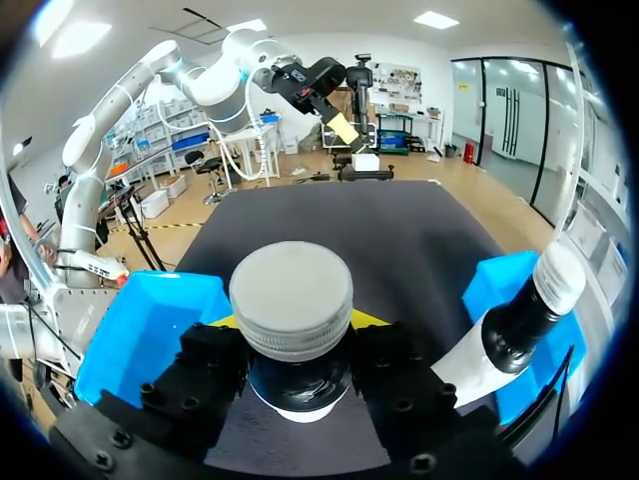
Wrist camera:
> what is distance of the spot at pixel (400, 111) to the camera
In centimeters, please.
340.6 cm.
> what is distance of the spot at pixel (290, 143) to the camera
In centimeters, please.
369.6 cm.
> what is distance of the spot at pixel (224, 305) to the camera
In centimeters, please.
24.1 cm.
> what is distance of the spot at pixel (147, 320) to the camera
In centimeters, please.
24.0 cm.
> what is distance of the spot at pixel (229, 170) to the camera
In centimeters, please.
247.6 cm.
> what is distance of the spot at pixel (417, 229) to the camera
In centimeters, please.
39.7 cm.
